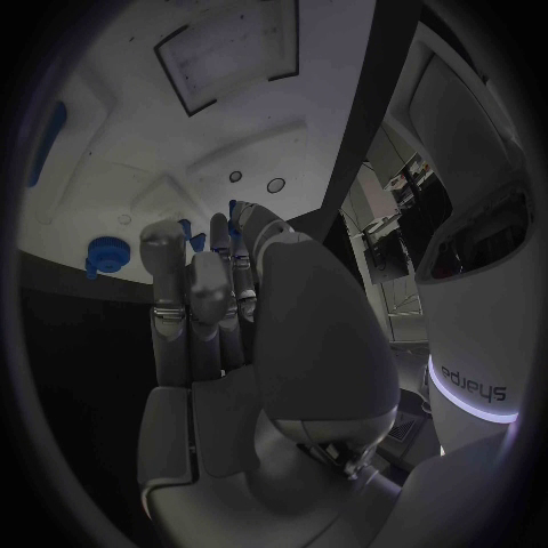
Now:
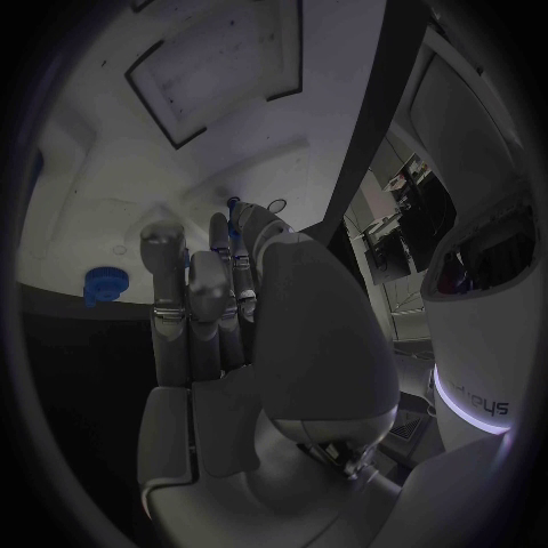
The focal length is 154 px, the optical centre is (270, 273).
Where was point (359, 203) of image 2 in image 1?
[358, 200]
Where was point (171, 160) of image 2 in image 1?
[183, 129]
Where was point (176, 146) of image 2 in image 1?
[189, 114]
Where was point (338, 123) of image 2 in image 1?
[334, 109]
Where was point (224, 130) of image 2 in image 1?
[230, 107]
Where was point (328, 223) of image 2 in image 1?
[326, 211]
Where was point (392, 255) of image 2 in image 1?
[391, 255]
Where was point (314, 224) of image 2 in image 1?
[312, 210]
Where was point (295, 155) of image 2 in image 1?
[293, 135]
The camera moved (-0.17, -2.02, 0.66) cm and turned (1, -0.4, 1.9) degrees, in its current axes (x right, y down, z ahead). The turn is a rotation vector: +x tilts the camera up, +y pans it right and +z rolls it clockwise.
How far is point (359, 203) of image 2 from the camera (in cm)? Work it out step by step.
In image 1: (358, 200)
Lens distortion: too large to triangulate
Depth ≈ 125.5 cm
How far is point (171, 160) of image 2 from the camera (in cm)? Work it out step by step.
In image 1: (183, 129)
Lens distortion: too large to triangulate
Depth ≈ 7.8 cm
